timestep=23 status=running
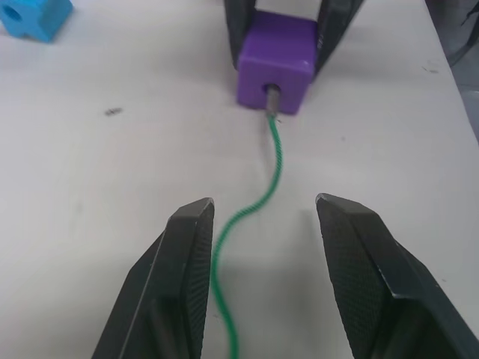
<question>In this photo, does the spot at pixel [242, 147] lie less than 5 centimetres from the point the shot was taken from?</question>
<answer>no</answer>
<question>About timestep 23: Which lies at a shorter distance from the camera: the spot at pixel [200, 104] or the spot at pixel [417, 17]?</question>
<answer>spot at pixel [200, 104]</answer>
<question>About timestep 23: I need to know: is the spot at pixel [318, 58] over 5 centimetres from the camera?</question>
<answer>yes</answer>
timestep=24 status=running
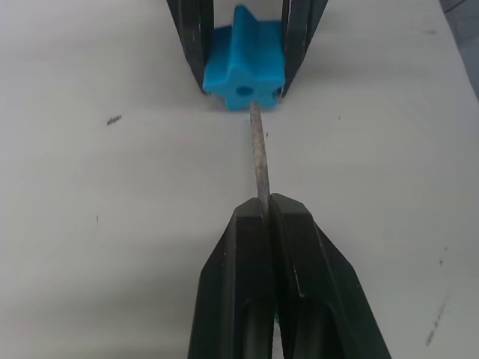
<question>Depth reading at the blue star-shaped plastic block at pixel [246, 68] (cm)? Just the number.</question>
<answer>10.9</answer>
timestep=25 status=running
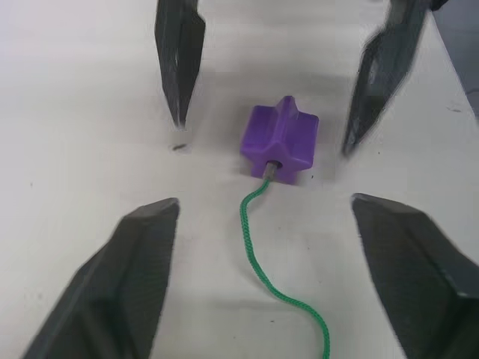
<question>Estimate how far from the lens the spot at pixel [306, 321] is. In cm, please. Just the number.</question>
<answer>11.4</answer>
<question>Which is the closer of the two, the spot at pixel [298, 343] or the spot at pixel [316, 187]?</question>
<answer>spot at pixel [298, 343]</answer>
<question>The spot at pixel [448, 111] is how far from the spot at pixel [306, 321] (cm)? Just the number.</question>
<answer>14.8</answer>
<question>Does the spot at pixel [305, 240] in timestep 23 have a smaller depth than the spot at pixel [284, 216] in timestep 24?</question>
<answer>no</answer>
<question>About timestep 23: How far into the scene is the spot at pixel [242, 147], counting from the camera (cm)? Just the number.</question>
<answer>12.6</answer>
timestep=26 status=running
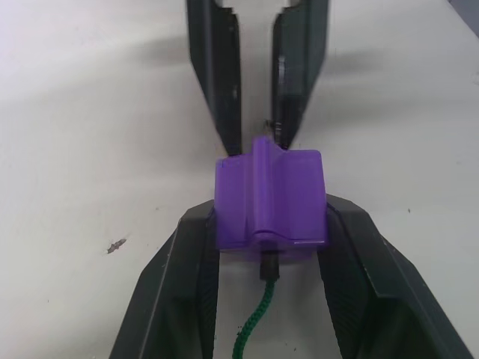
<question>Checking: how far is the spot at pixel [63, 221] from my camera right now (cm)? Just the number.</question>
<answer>11.2</answer>
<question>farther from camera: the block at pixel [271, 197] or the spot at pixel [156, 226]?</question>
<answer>spot at pixel [156, 226]</answer>
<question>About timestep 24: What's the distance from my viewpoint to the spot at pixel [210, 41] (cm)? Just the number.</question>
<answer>12.1</answer>
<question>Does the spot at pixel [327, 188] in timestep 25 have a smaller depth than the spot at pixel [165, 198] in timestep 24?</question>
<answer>no</answer>
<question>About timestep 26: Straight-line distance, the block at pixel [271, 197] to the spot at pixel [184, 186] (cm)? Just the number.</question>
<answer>4.7</answer>
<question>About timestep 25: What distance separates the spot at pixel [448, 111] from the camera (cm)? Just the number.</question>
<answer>17.1</answer>
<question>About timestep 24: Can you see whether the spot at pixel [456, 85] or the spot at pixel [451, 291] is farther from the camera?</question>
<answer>spot at pixel [456, 85]</answer>
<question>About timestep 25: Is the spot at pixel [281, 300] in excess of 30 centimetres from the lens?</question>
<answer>no</answer>
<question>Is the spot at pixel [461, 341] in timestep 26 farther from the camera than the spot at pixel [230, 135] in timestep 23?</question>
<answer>no</answer>
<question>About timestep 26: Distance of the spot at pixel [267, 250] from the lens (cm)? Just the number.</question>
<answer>8.2</answer>
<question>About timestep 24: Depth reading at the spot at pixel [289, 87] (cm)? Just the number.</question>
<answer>12.5</answer>
